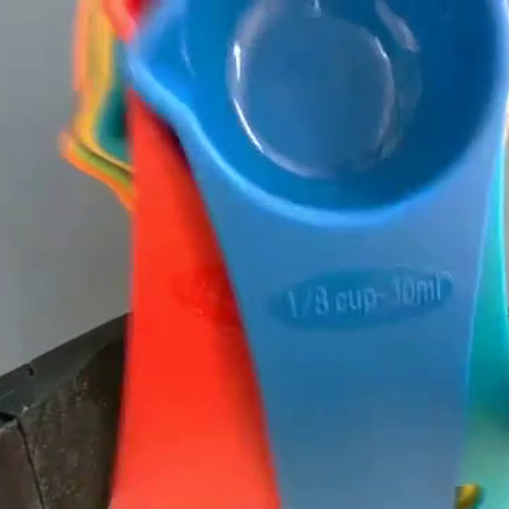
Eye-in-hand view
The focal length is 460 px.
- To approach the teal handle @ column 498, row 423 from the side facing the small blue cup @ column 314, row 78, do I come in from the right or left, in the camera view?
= left
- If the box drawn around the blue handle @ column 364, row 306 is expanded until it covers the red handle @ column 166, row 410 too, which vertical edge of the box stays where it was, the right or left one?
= right
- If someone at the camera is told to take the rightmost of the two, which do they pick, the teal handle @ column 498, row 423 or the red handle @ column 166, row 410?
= the teal handle
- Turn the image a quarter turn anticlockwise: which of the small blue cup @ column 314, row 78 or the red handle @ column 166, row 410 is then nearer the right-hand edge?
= the red handle
